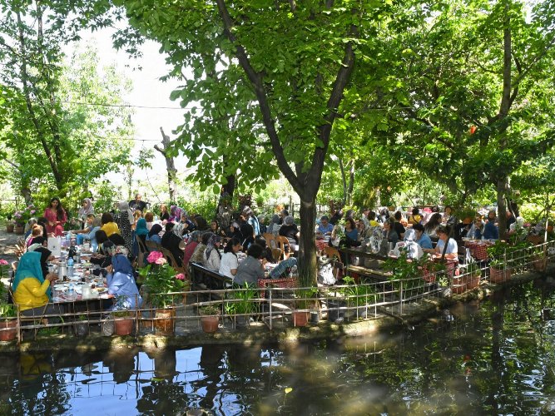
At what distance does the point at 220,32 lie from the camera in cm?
924

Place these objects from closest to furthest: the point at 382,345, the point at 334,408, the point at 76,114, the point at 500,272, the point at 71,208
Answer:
the point at 334,408, the point at 382,345, the point at 500,272, the point at 71,208, the point at 76,114

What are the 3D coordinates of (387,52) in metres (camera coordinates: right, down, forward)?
(2.20, -3.11, 11.39)

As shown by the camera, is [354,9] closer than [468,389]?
No

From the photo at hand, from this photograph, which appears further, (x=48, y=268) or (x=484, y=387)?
(x=48, y=268)

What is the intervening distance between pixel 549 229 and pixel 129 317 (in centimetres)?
1244

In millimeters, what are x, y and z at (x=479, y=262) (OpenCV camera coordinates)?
(4448, 1199, 12489)

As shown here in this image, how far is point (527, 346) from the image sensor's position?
9.14 m

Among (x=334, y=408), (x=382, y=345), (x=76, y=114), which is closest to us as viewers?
(x=334, y=408)

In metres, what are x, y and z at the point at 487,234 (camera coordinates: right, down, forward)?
(5.97, 0.75, 16.16)

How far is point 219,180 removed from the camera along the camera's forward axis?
9.64 m

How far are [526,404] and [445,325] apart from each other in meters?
3.34

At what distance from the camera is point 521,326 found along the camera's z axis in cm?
1026

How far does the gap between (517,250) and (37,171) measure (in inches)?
674

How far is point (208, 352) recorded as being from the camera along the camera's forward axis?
8.88 metres

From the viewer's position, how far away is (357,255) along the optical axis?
43.5ft

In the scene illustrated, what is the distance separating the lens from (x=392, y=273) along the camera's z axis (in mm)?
11603

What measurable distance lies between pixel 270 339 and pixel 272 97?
4.22m

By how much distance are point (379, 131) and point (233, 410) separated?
32.9 ft

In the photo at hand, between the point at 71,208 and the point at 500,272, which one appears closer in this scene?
the point at 500,272

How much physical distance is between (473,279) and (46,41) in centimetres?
1359

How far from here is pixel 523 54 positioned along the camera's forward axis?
1482 cm

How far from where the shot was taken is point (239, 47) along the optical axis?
362 inches
